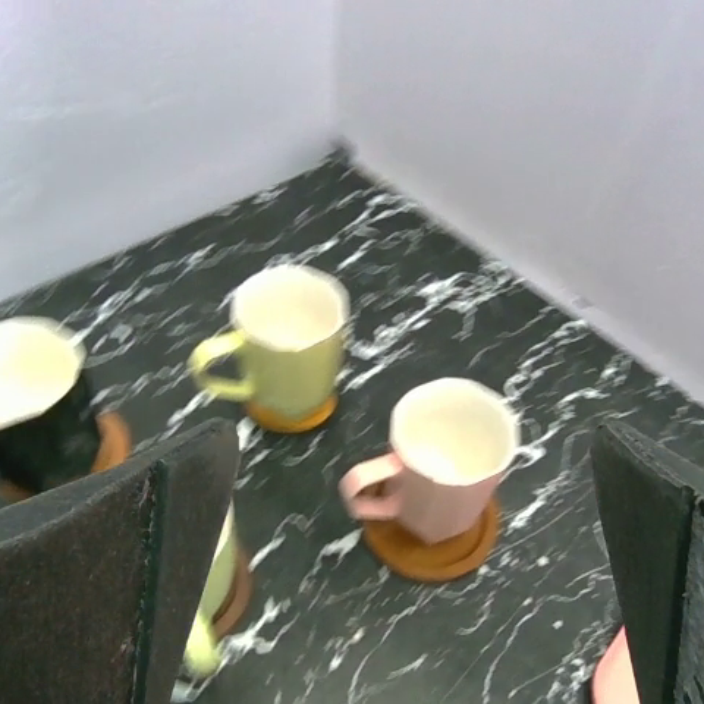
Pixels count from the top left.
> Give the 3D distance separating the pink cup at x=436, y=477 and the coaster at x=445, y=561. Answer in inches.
4.3 inches
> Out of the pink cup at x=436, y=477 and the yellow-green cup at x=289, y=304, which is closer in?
the pink cup
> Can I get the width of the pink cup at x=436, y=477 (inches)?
3.2 inches
